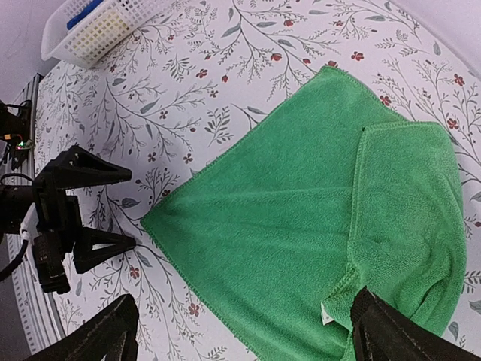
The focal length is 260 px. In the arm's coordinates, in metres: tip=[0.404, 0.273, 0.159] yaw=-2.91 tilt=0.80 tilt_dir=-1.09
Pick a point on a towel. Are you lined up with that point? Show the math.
Towel: at (336, 199)
Going straight down, the gripper lands at: (283, 281)
Gap right in the picture ≈ 0.057 m
Gap up in the picture ≈ 0.075 m
Picture right, in the arm's axes = (cos(yaw), sin(yaw)) = (cos(-2.91), sin(-2.91)) = (-0.973, -0.230)
Picture up, in the arm's axes = (-sin(yaw), cos(yaw)) = (0.230, -0.973)
Move = gap right · picture right + gap up · picture up = 0.057 · (-0.973, -0.230) + 0.075 · (0.230, -0.973) = (-0.038, -0.086) m
Goal = tip + move = (0.404, 0.273) + (-0.038, -0.086) = (0.366, 0.187) m
Distance to move = √((-0.038)² + (-0.086)²) = 0.094 m
Lined up (within 0.02 m)? 0.094 ≥ 0.02, so no
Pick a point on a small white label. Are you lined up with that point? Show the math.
Small white label: at (326, 319)
Going straight down, the gripper lands at: (283, 281)
Gap right in the picture ≈ 0.040 m
Gap up in the picture ≈ -0.037 m
Picture right, in the arm's axes = (cos(yaw), sin(yaw)) = (cos(-2.91), sin(-2.91)) = (-0.973, -0.230)
Picture up, in the arm's axes = (-sin(yaw), cos(yaw)) = (0.230, -0.973)
Move = gap right · picture right + gap up · picture up = 0.040 · (-0.973, -0.230) + (-0.037) · (0.230, -0.973) = (-0.047, 0.027) m
Goal = tip + move = (0.404, 0.273) + (-0.047, 0.027) = (0.357, 0.300) m
Distance to move = √((-0.047)² + 0.027²) = 0.054 m
Lined up (within 0.02 m)? 0.054 ≥ 0.02, so no
